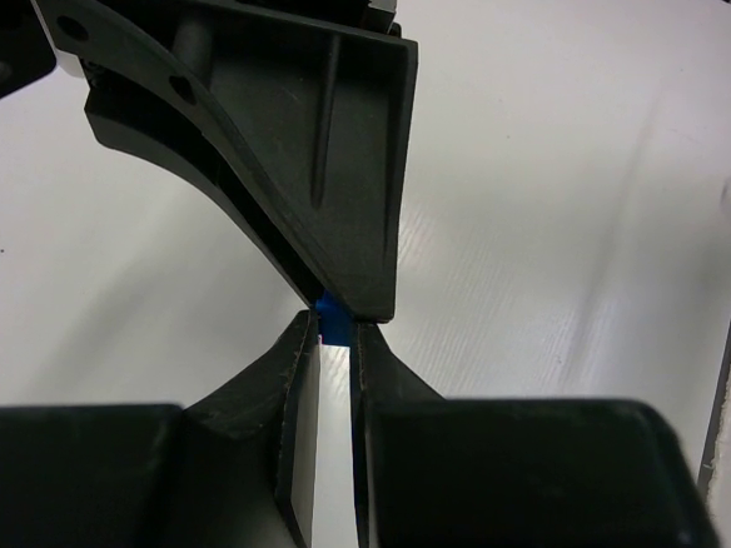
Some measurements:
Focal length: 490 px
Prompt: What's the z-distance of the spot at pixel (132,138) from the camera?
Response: I'd estimate 16.8 cm.

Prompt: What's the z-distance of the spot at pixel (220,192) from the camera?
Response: I'd estimate 16.2 cm.

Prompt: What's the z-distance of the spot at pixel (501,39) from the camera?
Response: I'd estimate 49.8 cm.

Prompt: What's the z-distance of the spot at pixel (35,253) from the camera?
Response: I'd estimate 36.4 cm.

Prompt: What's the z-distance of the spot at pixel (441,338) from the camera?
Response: I'd estimate 38.1 cm.

